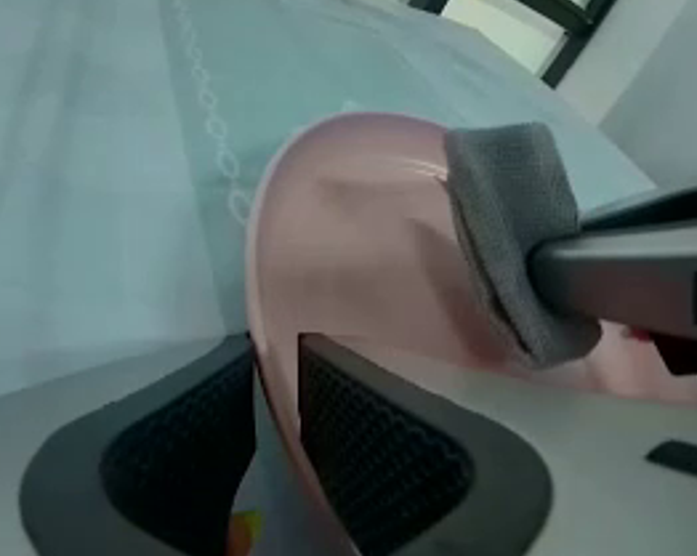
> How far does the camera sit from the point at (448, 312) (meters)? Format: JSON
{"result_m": 0.186}
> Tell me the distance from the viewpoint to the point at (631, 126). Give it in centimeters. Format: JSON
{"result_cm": 146.8}
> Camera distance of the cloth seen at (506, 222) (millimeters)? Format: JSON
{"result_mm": 150}
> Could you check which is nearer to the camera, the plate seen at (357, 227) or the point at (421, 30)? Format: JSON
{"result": "plate seen at (357, 227)"}
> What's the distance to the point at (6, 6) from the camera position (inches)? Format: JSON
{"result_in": 5.9}
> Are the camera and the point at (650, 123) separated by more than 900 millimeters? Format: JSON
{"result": true}
